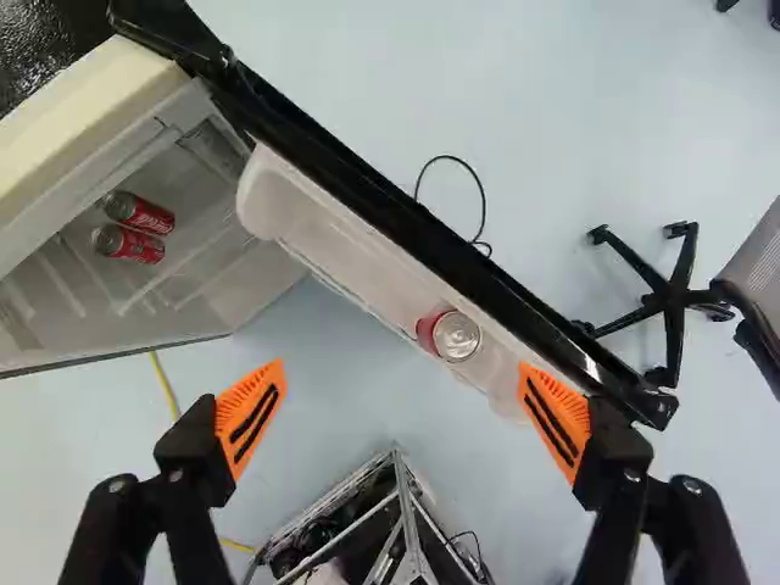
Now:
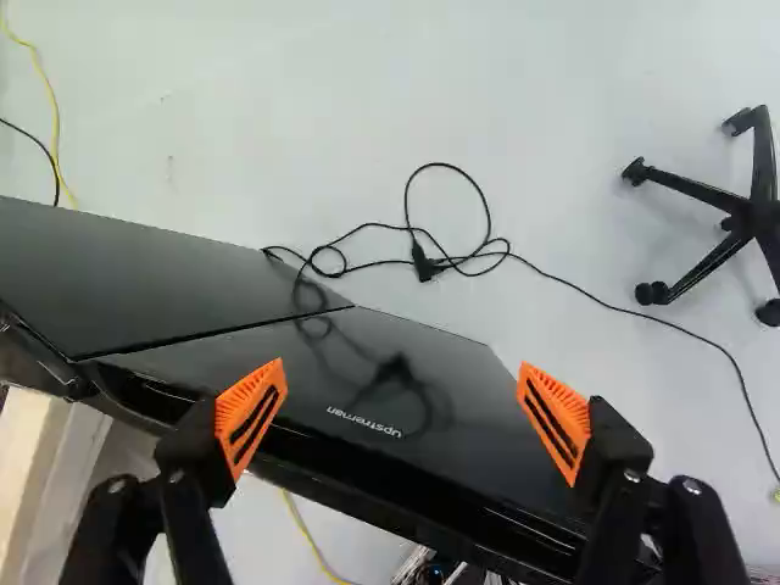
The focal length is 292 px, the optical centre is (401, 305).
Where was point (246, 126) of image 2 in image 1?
[296, 40]
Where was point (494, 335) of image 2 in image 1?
hidden
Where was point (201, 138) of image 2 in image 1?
[243, 28]
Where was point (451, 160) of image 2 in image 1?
[469, 162]
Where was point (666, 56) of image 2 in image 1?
[644, 162]
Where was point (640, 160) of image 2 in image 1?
[605, 226]
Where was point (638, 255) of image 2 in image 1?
[580, 298]
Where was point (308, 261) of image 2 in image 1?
hidden
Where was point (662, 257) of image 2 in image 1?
[595, 307]
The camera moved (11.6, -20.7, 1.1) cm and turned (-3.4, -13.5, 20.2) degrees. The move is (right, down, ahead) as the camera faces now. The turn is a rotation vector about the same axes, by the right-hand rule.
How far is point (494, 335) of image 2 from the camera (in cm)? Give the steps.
Match in image 1: hidden, so can't triangulate
Depth by eye ≈ 97.5 cm
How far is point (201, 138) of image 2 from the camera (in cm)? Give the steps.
Match in image 1: (243, 28)
Lens distortion: too large to triangulate
Depth by eye ≈ 108.2 cm
